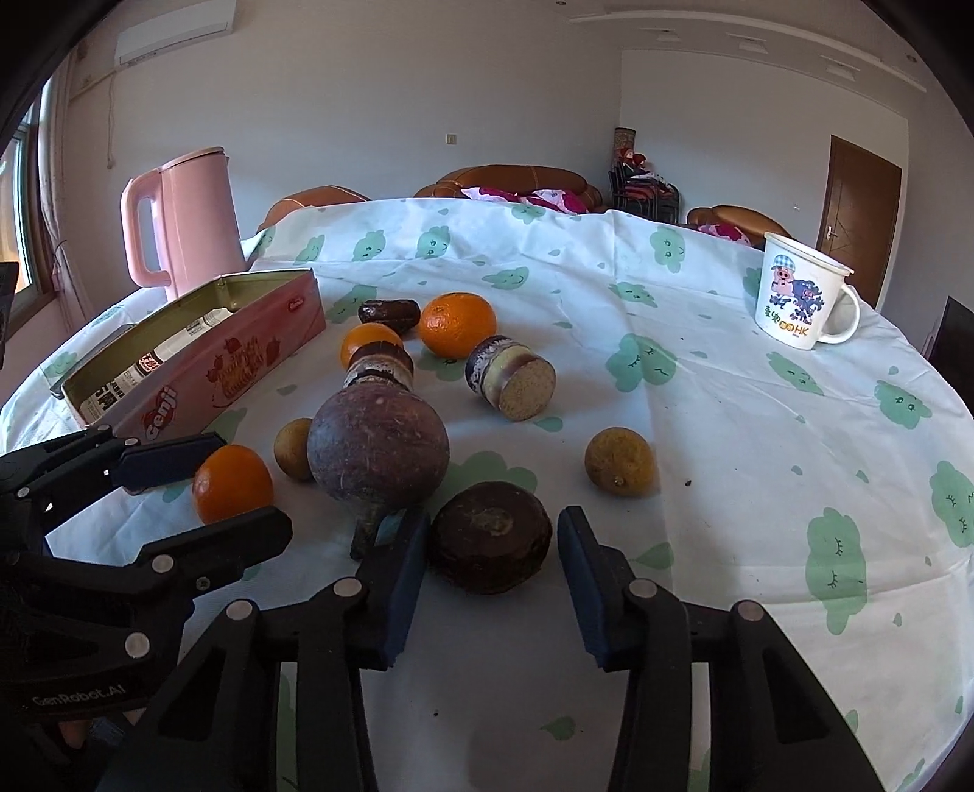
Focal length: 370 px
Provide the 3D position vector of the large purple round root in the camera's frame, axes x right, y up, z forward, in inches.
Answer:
[-1.3, -0.4, 4.3]
